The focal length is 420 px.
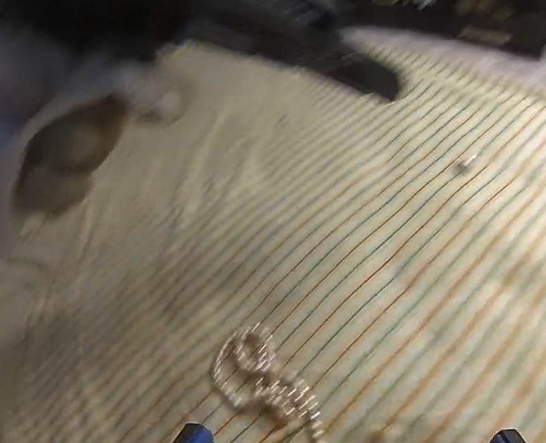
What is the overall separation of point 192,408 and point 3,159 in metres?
0.143

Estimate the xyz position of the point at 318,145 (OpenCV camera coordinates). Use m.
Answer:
(0.031, -0.055, 0.295)

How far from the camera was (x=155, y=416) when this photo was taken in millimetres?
192

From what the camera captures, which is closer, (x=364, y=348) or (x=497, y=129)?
(x=364, y=348)

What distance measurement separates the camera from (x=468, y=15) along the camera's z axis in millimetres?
348

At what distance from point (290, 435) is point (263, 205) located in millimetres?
146

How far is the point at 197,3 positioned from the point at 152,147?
26.7cm

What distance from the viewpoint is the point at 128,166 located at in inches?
14.17

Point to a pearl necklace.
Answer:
(276, 401)

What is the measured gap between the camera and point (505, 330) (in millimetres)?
163

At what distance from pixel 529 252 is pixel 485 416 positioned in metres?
0.092

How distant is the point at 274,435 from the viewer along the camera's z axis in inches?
6.55

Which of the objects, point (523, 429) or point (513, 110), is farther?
point (513, 110)

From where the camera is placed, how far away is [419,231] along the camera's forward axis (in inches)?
8.50

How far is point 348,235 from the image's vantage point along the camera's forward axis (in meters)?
0.230

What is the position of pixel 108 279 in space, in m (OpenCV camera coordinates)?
(-0.114, 0.034, 0.272)

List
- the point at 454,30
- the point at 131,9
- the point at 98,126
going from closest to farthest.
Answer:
the point at 131,9 < the point at 98,126 < the point at 454,30

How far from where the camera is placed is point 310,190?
26.4 centimetres
